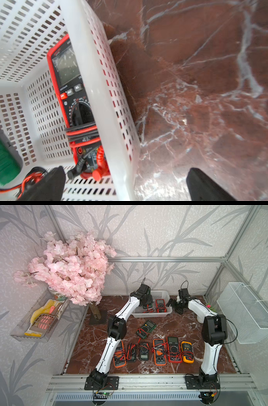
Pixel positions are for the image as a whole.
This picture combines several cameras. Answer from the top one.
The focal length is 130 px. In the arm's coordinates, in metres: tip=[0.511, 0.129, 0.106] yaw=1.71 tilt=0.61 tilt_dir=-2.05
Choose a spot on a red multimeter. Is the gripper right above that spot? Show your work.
Red multimeter: pixel (72, 93)
Where the gripper would land: (125, 173)
Offset right in the picture ≈ -0.096 m
Offset up in the picture ≈ 0.047 m
Picture right, in the arm's axes = (cos(yaw), sin(yaw)) = (cos(1.71), sin(1.71)) = (-0.139, 0.990)
Picture up, in the arm's axes = (-sin(yaw), cos(yaw)) = (-0.990, -0.139)
Move = offset right × picture right + offset up × picture up = -0.096 × (-0.139, 0.990) + 0.047 × (-0.990, -0.139) = (-0.033, -0.102) m
Target = tip + move = (0.511, 0.129) + (-0.033, -0.102) = (0.478, 0.027) m
Length of the move = √((-0.033)² + (-0.102)²) = 0.107 m
Lined up (within 0.02 m)? 0.107 ≥ 0.02, so no
